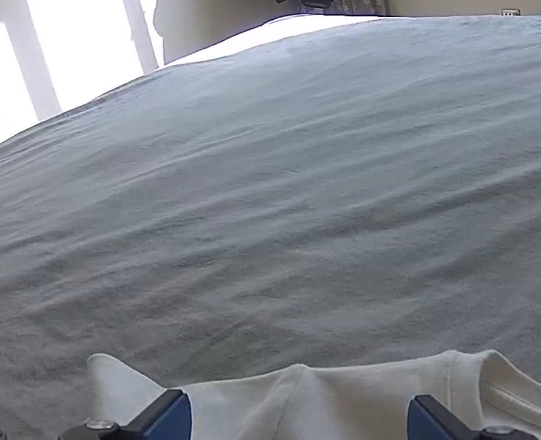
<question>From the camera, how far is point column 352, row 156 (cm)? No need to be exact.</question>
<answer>47 cm</answer>
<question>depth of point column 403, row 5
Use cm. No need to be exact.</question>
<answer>232 cm</answer>
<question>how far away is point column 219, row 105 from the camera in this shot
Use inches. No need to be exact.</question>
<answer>31 in</answer>
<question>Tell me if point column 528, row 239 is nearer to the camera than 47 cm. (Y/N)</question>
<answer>Y</answer>
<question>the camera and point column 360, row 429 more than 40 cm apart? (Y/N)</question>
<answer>N</answer>
